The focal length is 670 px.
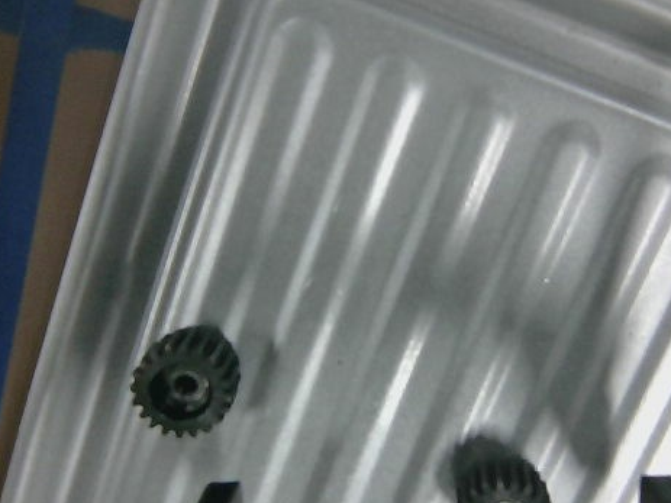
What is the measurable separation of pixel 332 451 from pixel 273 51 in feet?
0.300

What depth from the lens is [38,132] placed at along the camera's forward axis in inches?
5.95

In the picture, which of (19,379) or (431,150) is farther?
(19,379)

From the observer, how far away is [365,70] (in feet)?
0.461

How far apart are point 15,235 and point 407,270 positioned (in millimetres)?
88

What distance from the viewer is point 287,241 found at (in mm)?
150

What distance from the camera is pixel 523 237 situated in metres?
0.144

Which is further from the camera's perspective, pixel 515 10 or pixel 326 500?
pixel 326 500

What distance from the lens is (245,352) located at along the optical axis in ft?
0.512

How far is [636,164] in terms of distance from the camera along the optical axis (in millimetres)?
139

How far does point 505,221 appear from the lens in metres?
0.144

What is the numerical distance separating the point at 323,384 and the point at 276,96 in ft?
0.215

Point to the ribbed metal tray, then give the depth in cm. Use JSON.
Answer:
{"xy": [355, 80], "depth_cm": 14.1}

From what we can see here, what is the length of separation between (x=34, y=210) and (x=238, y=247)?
46mm

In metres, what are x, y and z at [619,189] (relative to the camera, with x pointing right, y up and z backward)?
(0.061, 0.013, -0.140)

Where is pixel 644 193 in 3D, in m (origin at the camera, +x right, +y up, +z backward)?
(0.067, 0.013, -0.140)

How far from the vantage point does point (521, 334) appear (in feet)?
0.488
